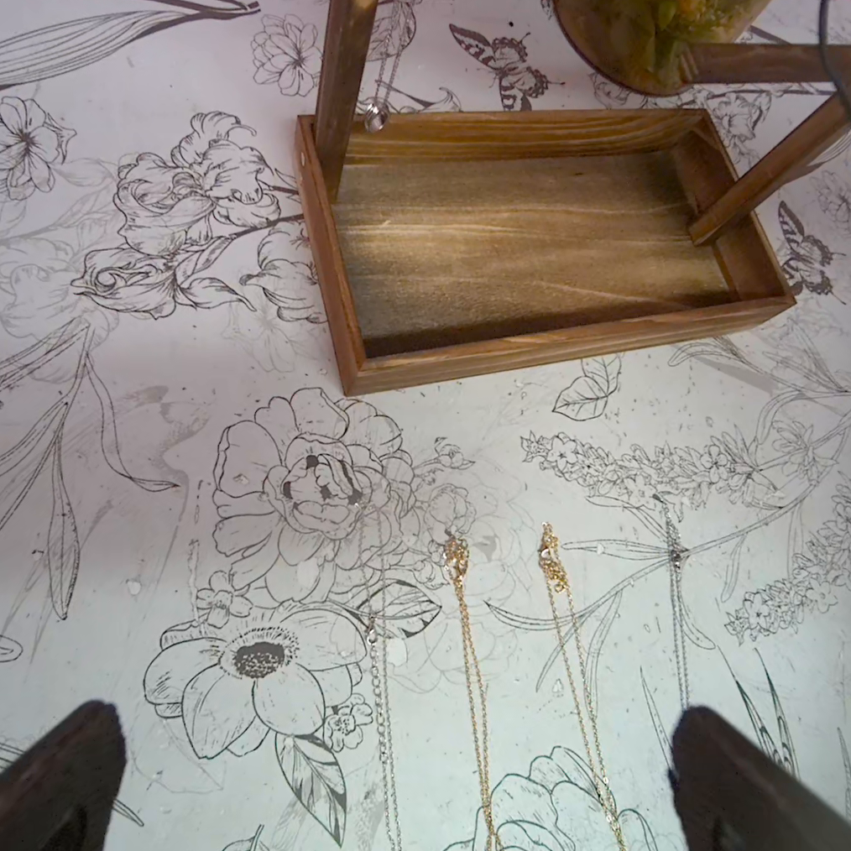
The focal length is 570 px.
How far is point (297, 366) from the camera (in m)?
0.314
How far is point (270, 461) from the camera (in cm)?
29.5
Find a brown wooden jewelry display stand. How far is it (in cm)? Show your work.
Position in the image: (518, 240)
Edges: (296, 136), (789, 289)
Apparent span = sqrt((789 - 296)^2 + (289 - 136)^2) = 516 px
Actual span: about 32.7 cm
Distance from the camera = focal length * actual span / apparent span = 570 * 32.7 / 516 = 36.1 cm
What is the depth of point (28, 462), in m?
0.267
